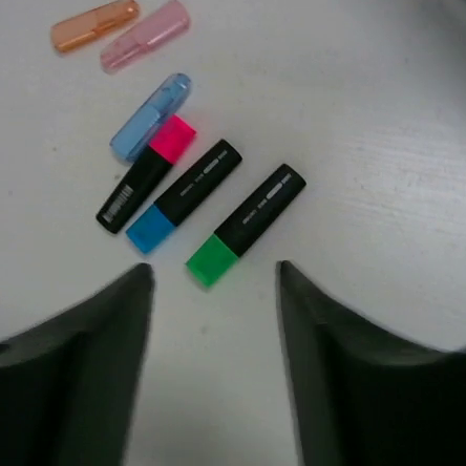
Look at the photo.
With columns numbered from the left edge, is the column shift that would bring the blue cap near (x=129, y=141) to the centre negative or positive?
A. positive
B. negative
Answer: A
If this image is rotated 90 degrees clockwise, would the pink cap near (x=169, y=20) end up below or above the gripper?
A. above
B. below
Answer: A
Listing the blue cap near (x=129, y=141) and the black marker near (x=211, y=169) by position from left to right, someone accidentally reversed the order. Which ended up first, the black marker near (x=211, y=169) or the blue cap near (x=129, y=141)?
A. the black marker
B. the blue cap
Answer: A
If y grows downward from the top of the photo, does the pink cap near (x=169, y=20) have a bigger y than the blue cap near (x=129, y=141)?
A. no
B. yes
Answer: A
